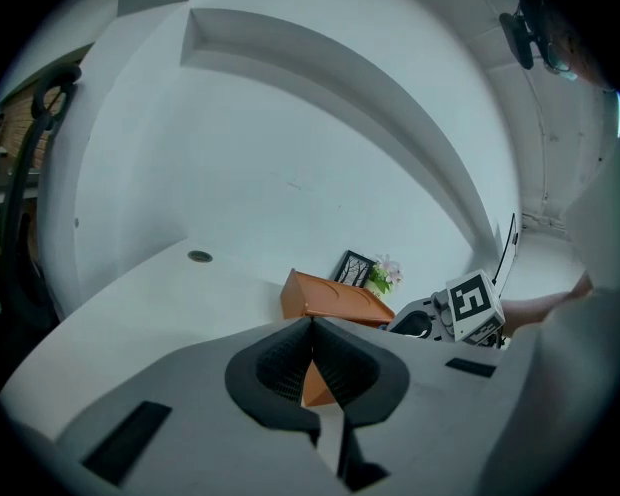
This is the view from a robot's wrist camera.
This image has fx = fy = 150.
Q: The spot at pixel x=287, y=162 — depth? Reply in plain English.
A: I'd estimate 50.4 centimetres.
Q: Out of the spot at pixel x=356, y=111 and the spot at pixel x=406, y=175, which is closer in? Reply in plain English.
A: It's the spot at pixel x=356, y=111.
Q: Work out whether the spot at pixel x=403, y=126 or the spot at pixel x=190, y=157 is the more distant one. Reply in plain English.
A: The spot at pixel x=403, y=126 is deeper.
